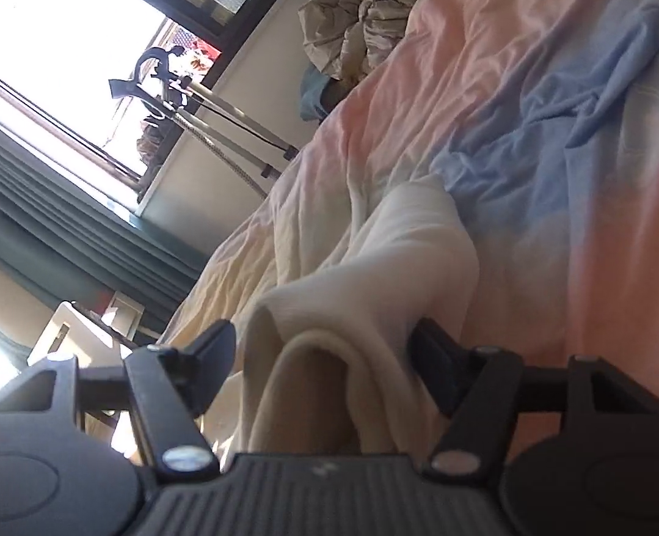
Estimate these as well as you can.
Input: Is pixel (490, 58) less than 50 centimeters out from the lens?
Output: Yes
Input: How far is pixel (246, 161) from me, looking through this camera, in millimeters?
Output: 1743
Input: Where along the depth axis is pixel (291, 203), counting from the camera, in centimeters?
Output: 55.8
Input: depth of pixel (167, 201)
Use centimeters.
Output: 186.5
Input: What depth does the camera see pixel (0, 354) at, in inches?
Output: 61.2
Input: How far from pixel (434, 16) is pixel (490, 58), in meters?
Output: 0.186
